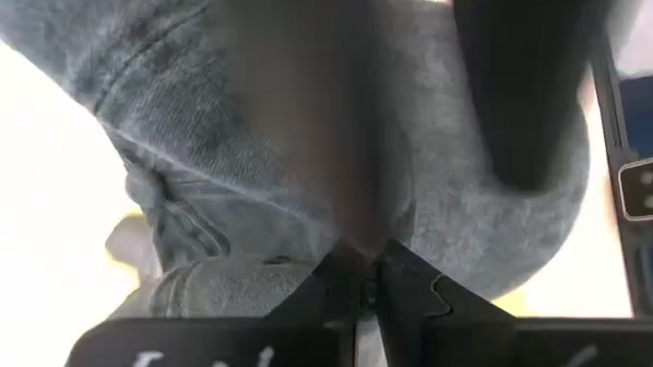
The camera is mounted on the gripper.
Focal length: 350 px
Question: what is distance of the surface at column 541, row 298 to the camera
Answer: Somewhere near 26.9 cm.

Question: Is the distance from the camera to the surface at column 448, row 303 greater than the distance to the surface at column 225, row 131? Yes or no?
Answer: no

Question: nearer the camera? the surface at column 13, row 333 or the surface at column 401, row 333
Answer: The surface at column 401, row 333 is in front.

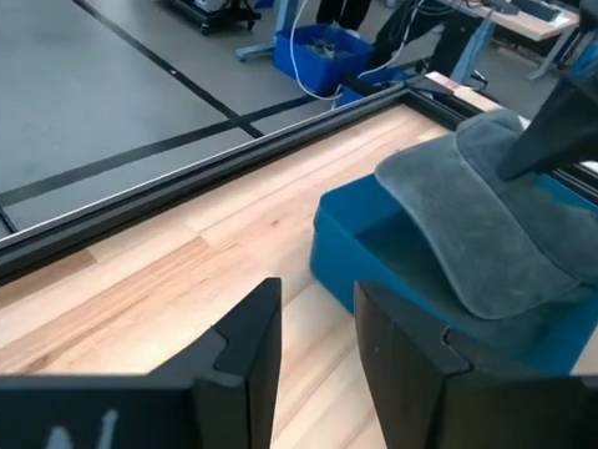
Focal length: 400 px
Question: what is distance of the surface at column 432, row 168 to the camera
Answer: Somewhere near 30.7 cm.

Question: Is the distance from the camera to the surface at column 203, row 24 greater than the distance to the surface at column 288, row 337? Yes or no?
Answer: yes

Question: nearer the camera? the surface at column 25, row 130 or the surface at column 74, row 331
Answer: The surface at column 74, row 331 is in front.

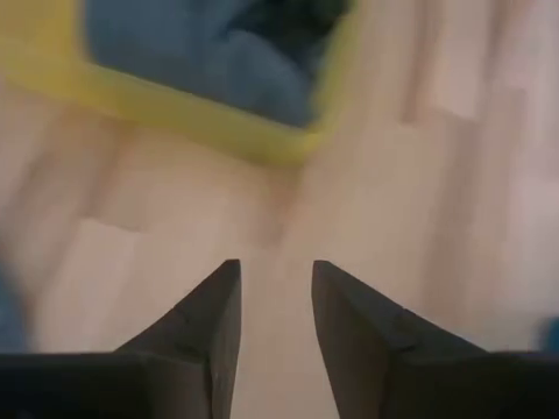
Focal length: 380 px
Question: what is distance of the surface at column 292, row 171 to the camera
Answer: Somewhere near 29.3 cm.

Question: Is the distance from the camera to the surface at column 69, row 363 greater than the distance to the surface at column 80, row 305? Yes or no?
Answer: no

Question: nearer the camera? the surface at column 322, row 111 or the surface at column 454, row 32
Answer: The surface at column 322, row 111 is in front.

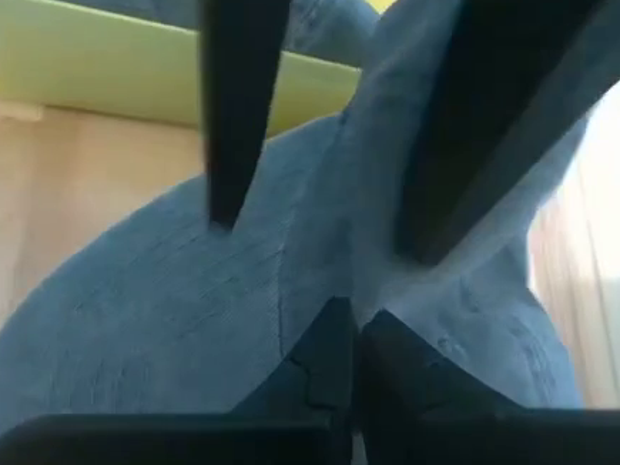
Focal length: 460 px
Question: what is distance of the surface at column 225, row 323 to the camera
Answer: Somewhere near 11.4 cm.

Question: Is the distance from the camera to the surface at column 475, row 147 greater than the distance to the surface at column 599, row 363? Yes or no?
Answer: no

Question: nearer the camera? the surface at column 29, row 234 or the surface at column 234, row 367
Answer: The surface at column 234, row 367 is in front.

